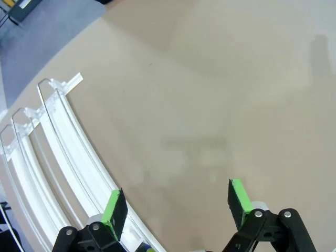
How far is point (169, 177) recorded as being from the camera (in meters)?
0.243

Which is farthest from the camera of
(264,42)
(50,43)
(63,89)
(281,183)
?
(50,43)

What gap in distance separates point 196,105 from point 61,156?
8.63 inches

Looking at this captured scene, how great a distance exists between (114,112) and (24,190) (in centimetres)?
23.7

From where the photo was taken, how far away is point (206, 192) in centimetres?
23.3

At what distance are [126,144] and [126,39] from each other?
169 mm

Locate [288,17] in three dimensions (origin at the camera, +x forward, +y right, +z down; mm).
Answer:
(247, 213, -199)

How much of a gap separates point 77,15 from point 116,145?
1.377 m

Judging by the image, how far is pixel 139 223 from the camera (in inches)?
9.21

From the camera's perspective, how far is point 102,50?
0.287m

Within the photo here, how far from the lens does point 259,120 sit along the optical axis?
0.772 feet

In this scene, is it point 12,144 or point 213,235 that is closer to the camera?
point 213,235

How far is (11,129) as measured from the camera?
0.296 metres

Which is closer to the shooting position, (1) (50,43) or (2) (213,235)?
(2) (213,235)

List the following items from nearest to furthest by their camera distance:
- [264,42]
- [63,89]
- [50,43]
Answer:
[264,42] < [63,89] < [50,43]

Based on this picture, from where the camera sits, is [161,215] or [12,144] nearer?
[161,215]

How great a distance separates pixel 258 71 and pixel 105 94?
0.747 ft

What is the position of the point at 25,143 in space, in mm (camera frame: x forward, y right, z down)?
(283, -263, 26)

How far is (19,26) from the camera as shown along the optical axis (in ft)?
4.182

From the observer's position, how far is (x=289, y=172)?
0.219m

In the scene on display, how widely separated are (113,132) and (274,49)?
273 mm

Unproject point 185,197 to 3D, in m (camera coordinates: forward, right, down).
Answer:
(0.236, 0.023, 0.089)

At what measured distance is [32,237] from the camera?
0.849ft
